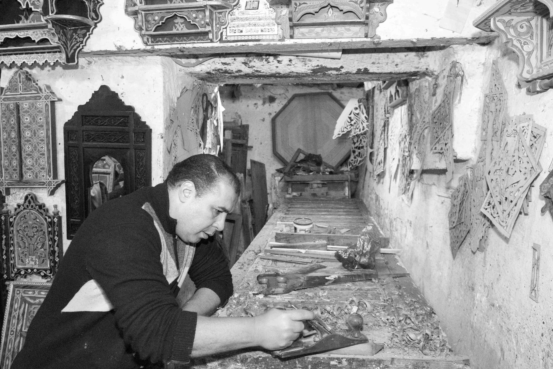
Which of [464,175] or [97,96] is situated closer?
[464,175]

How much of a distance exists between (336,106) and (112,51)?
6.19 m

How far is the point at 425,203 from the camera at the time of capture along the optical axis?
3.22 metres

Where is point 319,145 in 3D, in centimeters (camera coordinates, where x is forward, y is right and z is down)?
(835, 89, -81)

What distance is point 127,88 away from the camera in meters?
2.86

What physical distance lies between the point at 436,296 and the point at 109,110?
2663mm

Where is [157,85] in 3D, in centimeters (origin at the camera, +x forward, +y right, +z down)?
(282, -83, -69)

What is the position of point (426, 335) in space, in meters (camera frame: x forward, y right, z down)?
(1.99, 0.72, 0.73)

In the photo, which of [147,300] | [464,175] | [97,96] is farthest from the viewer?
[97,96]

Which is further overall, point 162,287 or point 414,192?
point 414,192

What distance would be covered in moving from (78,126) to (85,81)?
1.09 ft

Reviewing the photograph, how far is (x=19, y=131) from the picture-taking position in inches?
117

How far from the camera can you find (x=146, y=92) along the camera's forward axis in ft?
9.30

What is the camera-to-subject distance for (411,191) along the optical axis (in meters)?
3.66

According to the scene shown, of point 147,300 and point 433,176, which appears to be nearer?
point 147,300

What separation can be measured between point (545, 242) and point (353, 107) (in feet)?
18.3

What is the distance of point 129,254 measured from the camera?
4.80 feet

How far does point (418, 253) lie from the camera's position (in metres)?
3.43

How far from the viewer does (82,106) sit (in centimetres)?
288

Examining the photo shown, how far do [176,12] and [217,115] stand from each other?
4.53 feet

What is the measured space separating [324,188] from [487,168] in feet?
17.2

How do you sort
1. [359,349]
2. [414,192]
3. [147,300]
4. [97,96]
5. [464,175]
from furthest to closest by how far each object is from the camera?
1. [414,192]
2. [97,96]
3. [464,175]
4. [359,349]
5. [147,300]

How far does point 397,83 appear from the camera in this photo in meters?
4.17
